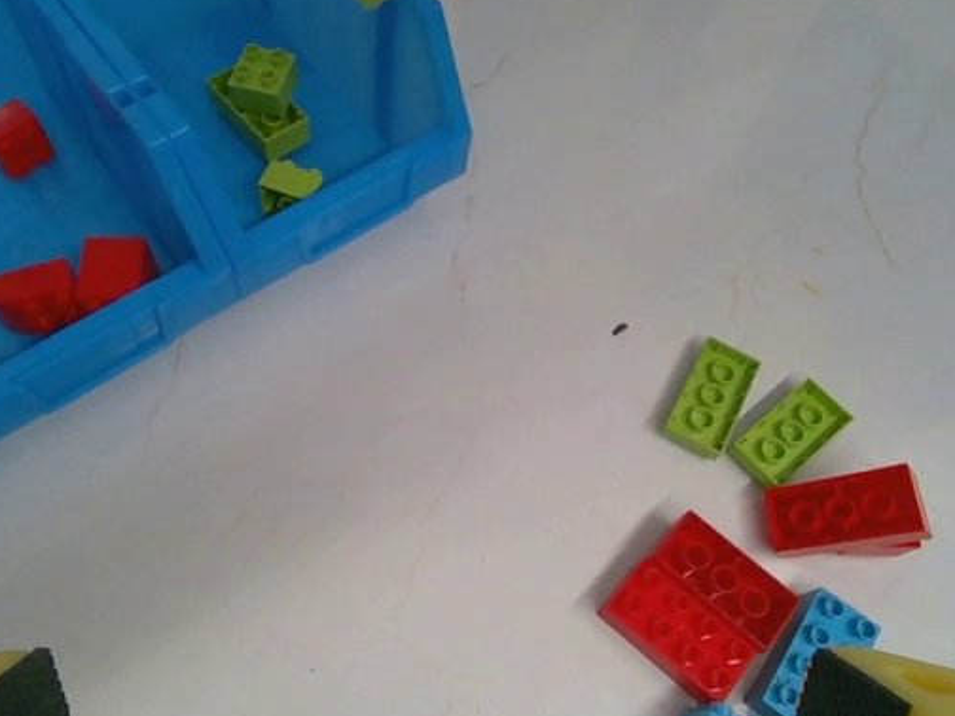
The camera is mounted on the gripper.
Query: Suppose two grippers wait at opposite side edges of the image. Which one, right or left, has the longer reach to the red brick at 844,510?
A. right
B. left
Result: B
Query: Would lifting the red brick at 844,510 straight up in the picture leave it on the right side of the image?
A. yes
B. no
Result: A
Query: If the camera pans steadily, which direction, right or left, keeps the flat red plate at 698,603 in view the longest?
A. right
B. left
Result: A
